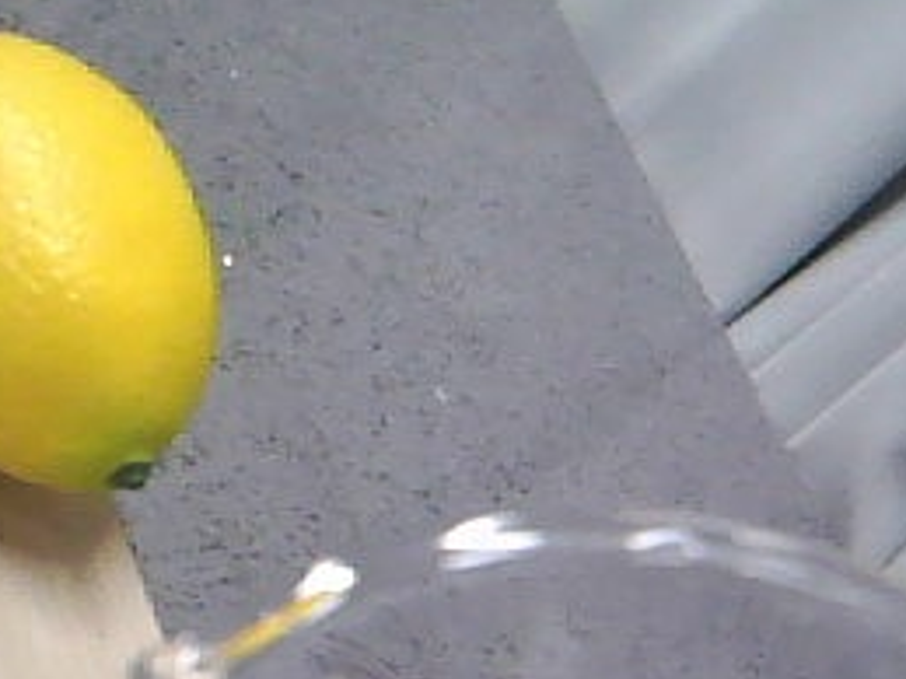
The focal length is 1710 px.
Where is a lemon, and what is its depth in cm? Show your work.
Pixel: (12, 243)
Edges: (15, 36), (15, 474)
Apparent size = 474 − 36 = 438 px
True size ≈ 7.7 cm
Depth = focal length × true size ÷ apparent size = 1710 × 7.7 ÷ 438 = 30.1 cm
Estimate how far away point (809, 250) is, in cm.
66.6
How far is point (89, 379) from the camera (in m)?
0.29
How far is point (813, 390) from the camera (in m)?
0.65
